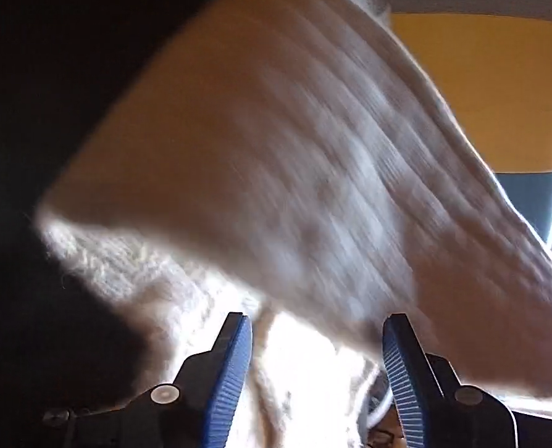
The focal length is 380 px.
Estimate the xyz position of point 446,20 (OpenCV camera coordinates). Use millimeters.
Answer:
(340, -422, 644)

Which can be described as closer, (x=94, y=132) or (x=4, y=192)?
(x=4, y=192)

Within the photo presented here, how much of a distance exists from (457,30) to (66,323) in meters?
0.818

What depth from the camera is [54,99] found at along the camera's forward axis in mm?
97

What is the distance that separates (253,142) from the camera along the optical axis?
0.412 feet

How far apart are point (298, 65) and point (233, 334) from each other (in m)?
0.101

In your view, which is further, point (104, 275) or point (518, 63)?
point (518, 63)

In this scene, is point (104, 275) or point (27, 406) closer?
point (27, 406)

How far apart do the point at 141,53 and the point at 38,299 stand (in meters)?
0.091

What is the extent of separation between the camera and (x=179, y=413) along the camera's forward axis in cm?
7.3

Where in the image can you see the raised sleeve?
[305,182]

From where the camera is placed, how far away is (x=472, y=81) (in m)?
0.692

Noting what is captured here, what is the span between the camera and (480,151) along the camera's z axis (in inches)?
30.11

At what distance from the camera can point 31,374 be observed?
9.8cm

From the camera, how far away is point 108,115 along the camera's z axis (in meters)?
0.116

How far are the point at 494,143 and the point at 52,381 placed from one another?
888 mm

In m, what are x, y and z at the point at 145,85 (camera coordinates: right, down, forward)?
(-0.047, -0.048, 0.122)

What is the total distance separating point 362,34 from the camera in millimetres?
152
